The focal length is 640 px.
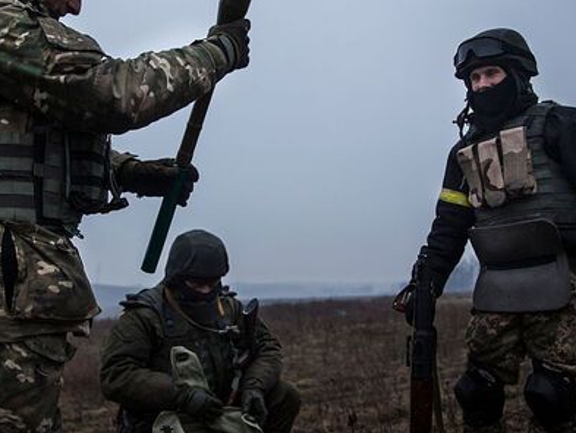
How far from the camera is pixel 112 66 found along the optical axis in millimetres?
2144

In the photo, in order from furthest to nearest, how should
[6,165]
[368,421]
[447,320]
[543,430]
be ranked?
[447,320] > [368,421] > [543,430] > [6,165]

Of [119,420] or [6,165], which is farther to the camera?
[119,420]

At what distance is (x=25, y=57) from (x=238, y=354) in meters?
2.65

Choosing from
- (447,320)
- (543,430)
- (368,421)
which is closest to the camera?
(543,430)

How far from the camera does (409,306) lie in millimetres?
4389

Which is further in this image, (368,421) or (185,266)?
(368,421)

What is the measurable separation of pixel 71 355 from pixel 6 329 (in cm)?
30

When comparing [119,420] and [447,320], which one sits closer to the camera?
[119,420]

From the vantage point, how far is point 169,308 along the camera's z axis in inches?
161

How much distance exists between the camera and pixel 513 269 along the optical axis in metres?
3.97

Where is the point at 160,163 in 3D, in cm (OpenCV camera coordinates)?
(-66, -27, 326)

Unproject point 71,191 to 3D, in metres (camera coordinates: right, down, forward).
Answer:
(-0.80, -0.09, 2.32)

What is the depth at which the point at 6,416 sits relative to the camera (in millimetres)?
2030

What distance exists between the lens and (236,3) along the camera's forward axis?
2.90m

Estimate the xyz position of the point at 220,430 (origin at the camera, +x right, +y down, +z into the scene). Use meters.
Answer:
(-0.38, 1.18, 3.60)

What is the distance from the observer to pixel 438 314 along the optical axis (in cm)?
1786

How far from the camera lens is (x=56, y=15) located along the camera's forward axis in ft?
8.46

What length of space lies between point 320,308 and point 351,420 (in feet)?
74.1

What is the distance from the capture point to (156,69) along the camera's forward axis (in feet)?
7.29

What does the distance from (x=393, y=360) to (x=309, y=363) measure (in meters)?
1.45

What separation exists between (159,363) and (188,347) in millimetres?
204

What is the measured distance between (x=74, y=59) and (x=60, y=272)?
73cm
